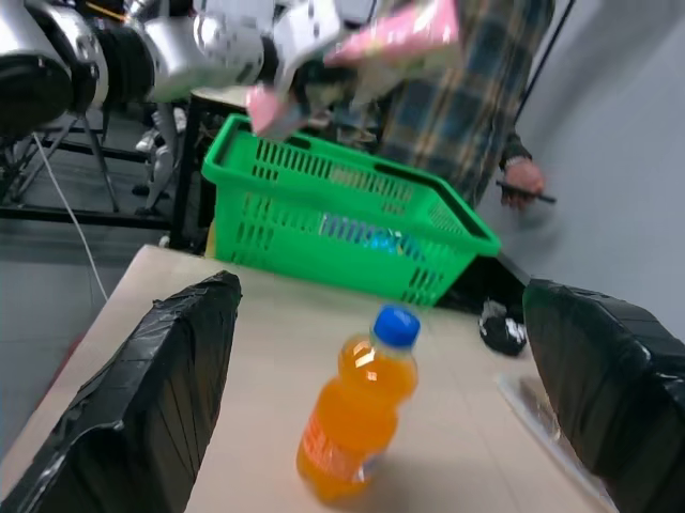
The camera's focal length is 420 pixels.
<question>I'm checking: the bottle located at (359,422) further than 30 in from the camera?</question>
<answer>Nope</answer>
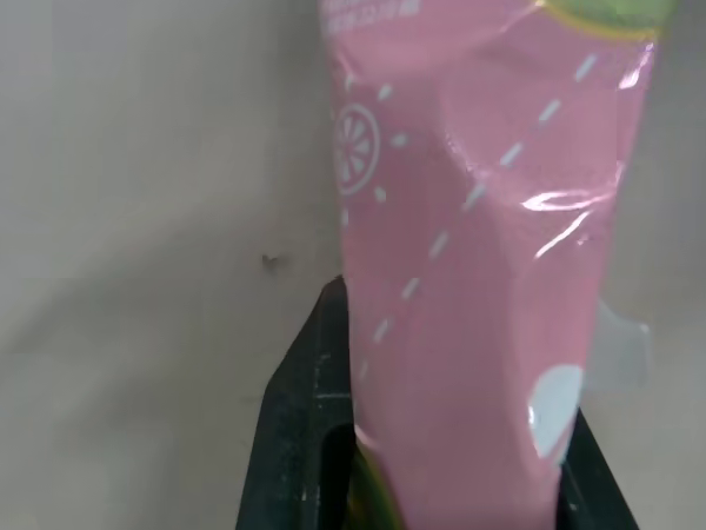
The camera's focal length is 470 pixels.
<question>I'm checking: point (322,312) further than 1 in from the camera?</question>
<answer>Yep</answer>
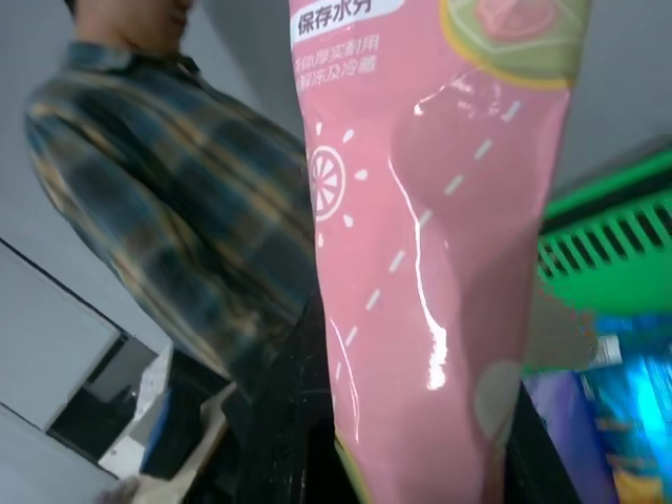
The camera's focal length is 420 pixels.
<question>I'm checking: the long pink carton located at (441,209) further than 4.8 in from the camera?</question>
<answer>Nope</answer>
